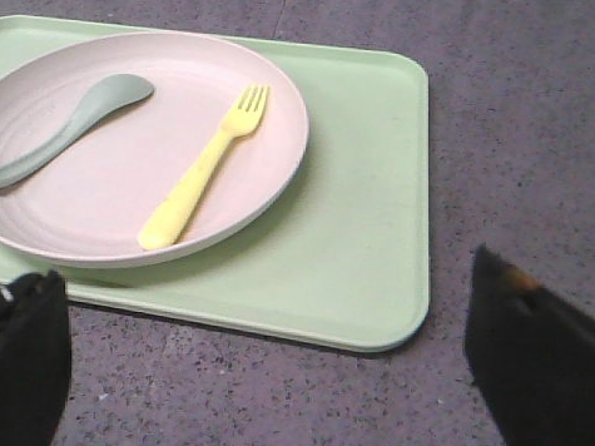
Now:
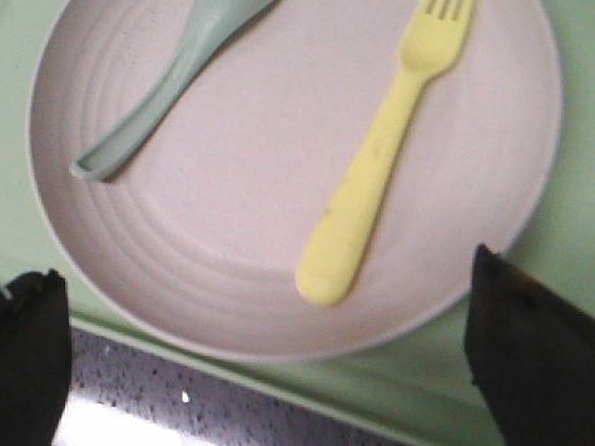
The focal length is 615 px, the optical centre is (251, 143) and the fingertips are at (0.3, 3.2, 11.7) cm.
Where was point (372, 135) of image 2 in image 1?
[198, 160]
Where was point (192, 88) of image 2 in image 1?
[75, 144]
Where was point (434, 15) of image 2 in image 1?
[242, 109]
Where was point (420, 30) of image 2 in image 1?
[233, 115]
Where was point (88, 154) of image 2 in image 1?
out of view
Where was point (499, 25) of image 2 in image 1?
[282, 117]
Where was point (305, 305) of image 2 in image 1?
[143, 251]
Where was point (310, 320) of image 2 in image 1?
[146, 251]
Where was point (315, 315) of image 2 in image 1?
[150, 253]
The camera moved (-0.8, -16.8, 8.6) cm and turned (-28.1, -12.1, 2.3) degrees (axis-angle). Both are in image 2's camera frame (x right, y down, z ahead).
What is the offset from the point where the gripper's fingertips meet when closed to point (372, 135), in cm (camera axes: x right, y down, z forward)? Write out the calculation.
Match in image 1: (198, 160)
Lens distortion: small
With the camera's turn undone = (198, 160) rotated by (28.1, 12.1, -2.3) degrees = (327, -166)
Disparity in y = -166 - 135 = -301 px
Pixels from centre = -166 - 143 = -309 px
Depth = (focal length * move down - pixels from centre * move ahead) / disparity = (615 * (-16.8) - (-309) * 8.6) / (-301) = (-10332 - (-2657.4)) / (-301) = -7674.6 / (-301) = 25.5 cm
Right of the camera = (x - centre x) * depth / focal length = (372 - 251) * 25.5 / 615 = 5.0 cm
Down from the camera = (y - centre y) * depth / focal length = (135 - 143) * 25.5 / 615 = -0.3 cm
From the fingertips = (right, down, depth) - fingertips = (5.0, -0.3, 25.5) - (0.3, 3.2, 11.7) = (4.7, -3.5, 13.8) cm
Is that point where the fingertips would close? no
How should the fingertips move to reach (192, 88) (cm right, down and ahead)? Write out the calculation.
Match in image 1: (75, 144)
Lens distortion: small
With the camera's turn undone = (75, 144) rotated by (28.1, 12.1, -2.3) degrees = (192, -173)
Disparity in y = -173 - 88 = -261 px
Pixels from centre = -173 - 143 = -316 px
Depth = (focal length * move down - pixels from centre * move ahead) / disparity = (615 * (-16.8) - (-316) * 8.6) / (-261) = (-10332 - (-2717.6)) / (-261) = -7614.4 / (-261) = 29.2 cm
Right of the camera = (x - centre x) * depth / focal length = (192 - 251) * 29.2 / 615 = -2.8 cm
Down from the camera = (y - centre y) * depth / focal length = (88 - 143) * 29.2 / 615 = -2.6 cm
From the fingertips = (right, down, depth) - fingertips = (-2.8, -2.6, 29.2) - (0.3, 3.2, 11.7) = (-3.1, -5.8, 17.5) cm
Is that point where the fingertips would close? no
